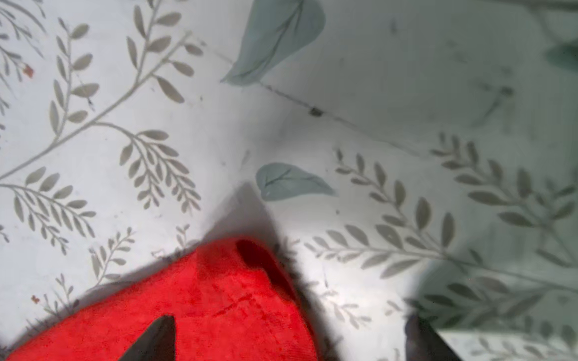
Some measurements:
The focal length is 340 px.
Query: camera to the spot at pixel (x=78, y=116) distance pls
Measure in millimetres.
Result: about 111 mm
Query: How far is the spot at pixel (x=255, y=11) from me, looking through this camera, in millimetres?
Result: about 84 mm
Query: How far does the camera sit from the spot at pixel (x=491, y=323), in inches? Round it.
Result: about 4 in
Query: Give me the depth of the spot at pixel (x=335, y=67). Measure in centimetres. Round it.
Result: about 8 cm
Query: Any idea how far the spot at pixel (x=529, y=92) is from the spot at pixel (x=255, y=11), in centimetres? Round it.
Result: about 7 cm
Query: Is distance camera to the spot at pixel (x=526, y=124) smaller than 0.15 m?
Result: yep
